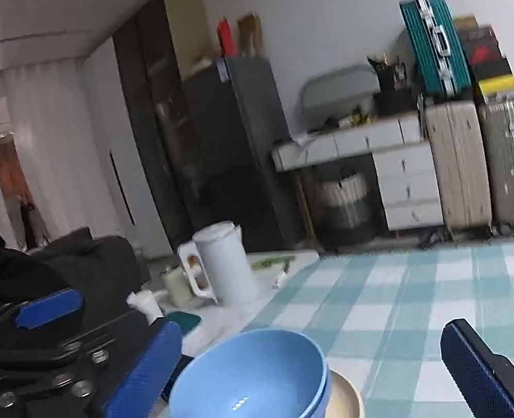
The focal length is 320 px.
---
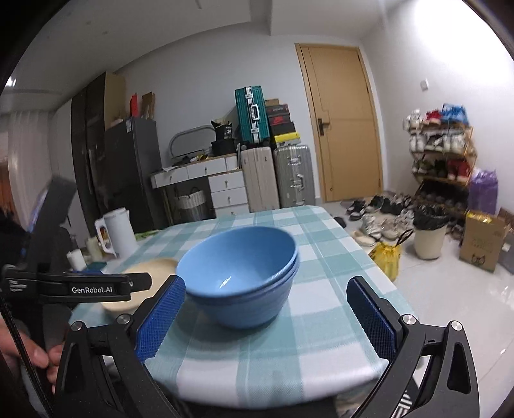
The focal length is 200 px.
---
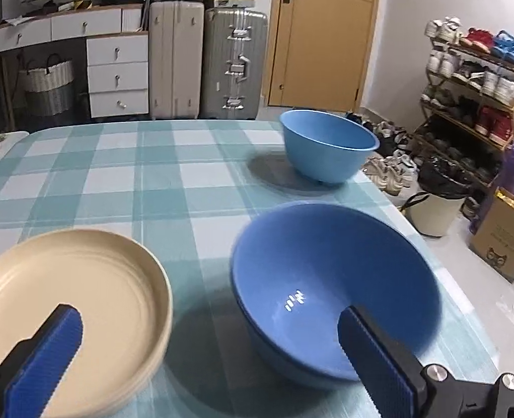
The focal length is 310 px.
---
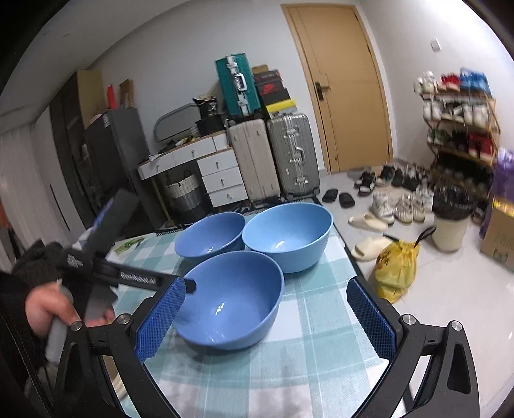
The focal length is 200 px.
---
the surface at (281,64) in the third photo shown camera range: 2.2 meters
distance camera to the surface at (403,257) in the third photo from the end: 1.0 meters
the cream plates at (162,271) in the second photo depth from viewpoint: 0.4 meters
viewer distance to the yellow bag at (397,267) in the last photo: 0.6 meters
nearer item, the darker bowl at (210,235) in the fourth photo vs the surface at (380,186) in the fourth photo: the darker bowl at (210,235) in the fourth photo
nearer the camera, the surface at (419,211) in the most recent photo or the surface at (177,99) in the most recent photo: the surface at (419,211) in the most recent photo
